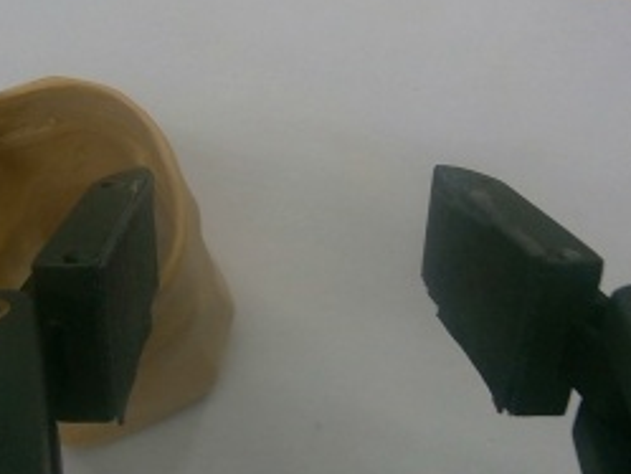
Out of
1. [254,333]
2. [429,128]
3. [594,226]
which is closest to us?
[254,333]

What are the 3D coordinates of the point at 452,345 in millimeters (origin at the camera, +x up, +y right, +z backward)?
(-34, 42, -181)

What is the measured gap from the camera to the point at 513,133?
0.228m

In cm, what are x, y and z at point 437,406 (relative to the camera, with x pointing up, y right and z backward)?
(-5.1, 3.6, -17.2)

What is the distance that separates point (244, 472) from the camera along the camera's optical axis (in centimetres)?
15.8

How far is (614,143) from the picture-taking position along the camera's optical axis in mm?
227

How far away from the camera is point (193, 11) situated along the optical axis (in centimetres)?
26.3

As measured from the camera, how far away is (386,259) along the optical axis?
0.196 m

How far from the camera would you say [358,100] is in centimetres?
23.5

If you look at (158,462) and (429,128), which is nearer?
(158,462)

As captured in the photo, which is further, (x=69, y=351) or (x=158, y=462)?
(x=158, y=462)

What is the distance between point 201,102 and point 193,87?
1.0 centimetres

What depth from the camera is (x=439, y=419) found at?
17.0 cm

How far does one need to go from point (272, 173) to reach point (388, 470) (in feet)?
0.364

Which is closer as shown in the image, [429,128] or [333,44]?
[429,128]

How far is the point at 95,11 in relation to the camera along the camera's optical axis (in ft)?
0.856

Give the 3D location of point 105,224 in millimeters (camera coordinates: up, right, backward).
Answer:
(2, -33, -82)

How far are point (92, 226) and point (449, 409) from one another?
127 millimetres

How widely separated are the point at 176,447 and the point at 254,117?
0.131 meters

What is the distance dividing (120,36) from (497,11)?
0.181 metres

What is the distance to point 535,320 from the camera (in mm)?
82

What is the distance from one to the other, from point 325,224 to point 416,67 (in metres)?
0.093

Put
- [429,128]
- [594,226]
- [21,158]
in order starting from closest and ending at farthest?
[21,158] → [594,226] → [429,128]
